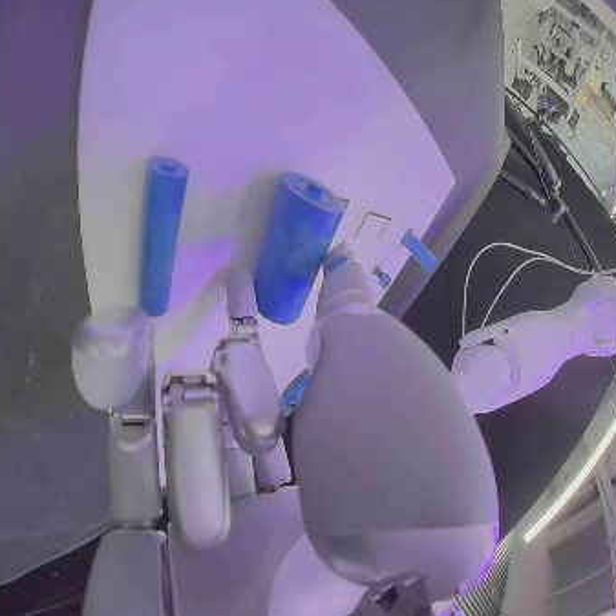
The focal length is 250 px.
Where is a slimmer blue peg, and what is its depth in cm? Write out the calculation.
Location: (161, 231)
Opposite edges: (155, 317), (167, 158)
Size in the image = √((167 - 155)² + (317 - 158)²) = 159 px
True size ≈ 5.0 cm
Distance = focal length · true size / size in the image = 250 · 5.0 / 159 = 7.9 cm
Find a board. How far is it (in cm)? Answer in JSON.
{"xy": [269, 72], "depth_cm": 7.1}
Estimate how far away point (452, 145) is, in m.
0.203
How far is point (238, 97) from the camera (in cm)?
7.1
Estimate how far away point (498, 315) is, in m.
0.608
